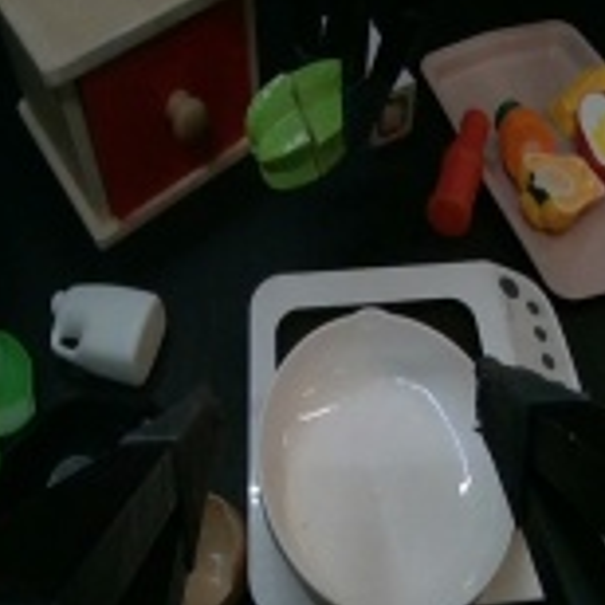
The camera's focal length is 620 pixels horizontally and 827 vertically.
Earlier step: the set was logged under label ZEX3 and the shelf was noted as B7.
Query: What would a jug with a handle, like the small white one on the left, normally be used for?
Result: Holding and pouring liquids
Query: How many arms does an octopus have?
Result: An octopus has eight arms.
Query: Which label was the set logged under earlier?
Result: The set was logged under label ZEX3.
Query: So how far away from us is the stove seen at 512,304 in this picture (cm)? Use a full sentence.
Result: The stove seen at 512,304 is at a depth of 38.3 cm.
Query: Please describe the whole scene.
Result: A dark surface holds what looks like a toy kitchen set, with a white pan or dish on a white stove in front. Around it are a small white jug, a red bottle, a green leafy-looking item, a pink tray of play food and a wooden box with a red drawer. Dark gripper parts show at the lower edges of the picture.
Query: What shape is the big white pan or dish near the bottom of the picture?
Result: It is round, with a small pointed lip at the top edge.
